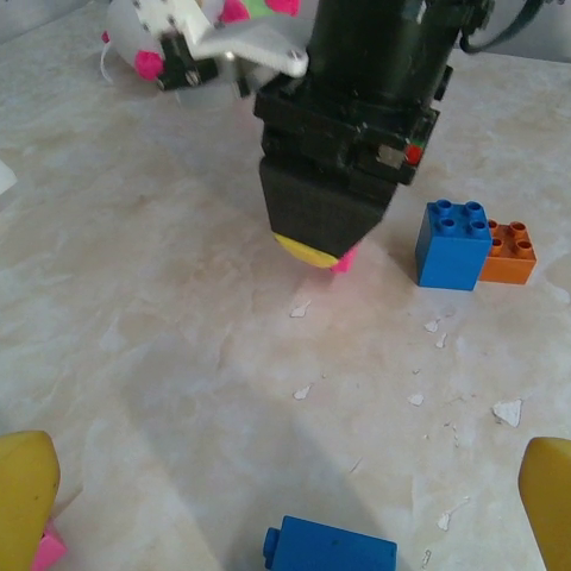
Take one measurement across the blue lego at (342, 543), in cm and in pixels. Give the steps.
Physical size ≈ 4.3 cm
Edge pixels: (264, 543), (395, 543)
Apparent size = 395 − 264 = 131 px
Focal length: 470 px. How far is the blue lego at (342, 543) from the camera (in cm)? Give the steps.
Depth = focal length × physical size ÷ apparent size = 470 × 4.3 ÷ 131 = 15.4 cm
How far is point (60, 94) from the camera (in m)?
0.461
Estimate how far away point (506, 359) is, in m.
0.237
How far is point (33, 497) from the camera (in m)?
0.088
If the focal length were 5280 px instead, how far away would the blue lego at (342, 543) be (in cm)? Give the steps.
Depth = focal length × physical size ÷ apparent size = 5280 × 4.3 ÷ 131 = 173.3 cm
